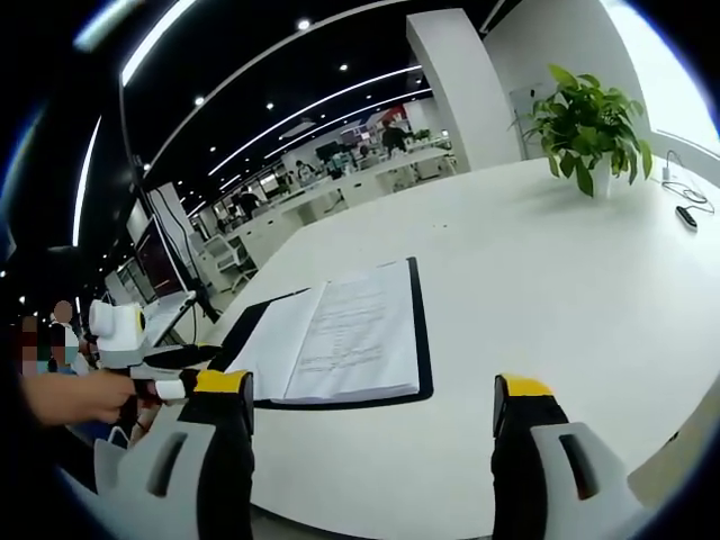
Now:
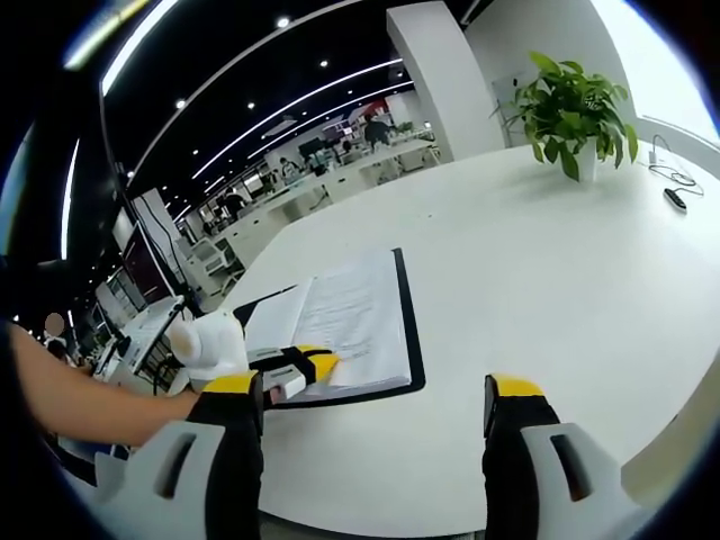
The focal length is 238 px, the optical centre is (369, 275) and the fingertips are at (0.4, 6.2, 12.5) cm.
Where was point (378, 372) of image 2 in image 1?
[387, 379]
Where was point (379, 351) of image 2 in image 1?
[389, 358]
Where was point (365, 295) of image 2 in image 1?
[378, 301]
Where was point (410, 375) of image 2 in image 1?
[418, 384]
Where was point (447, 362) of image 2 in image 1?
[456, 371]
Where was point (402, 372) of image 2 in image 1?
[410, 381]
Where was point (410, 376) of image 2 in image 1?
[418, 385]
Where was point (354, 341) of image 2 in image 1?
[365, 346]
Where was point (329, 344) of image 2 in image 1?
[339, 348]
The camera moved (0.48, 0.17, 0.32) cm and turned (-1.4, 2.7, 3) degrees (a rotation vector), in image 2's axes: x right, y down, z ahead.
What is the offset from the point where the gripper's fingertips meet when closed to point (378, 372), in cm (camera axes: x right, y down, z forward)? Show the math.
In image 1: (387, 379)
Lens distortion: small
Without the rotation = (387, 379) rotated by (1.4, -2.7, -3) degrees = (381, 371)
Disparity in x = 381 - 378 = 3 px, too small to triangulate
Estimated depth ≈ 25.1 cm
Right of the camera ≈ 1.0 cm
Down from the camera ≈ 11.0 cm
Offset = (right, down, depth) - fingertips = (1.0, 11.0, 25.1) - (0.4, 6.2, 12.5) = (0.6, 4.8, 12.6) cm
Between the fingers? no
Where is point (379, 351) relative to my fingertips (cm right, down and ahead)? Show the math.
In image 1: (389, 358)
Lens distortion: small
Without the rotation = (389, 358) rotated by (1.4, -2.7, -3) degrees = (382, 350)
Disparity in x = 382 - 379 = 3 px, too small to triangulate
Estimated depth ≈ 27.7 cm
Right of the camera ≈ 1.2 cm
Down from the camera ≈ 9.2 cm
Offset = (right, down, depth) - fingertips = (1.2, 9.2, 27.7) - (0.4, 6.2, 12.5) = (0.8, 3.0, 15.2) cm
Between the fingers? no
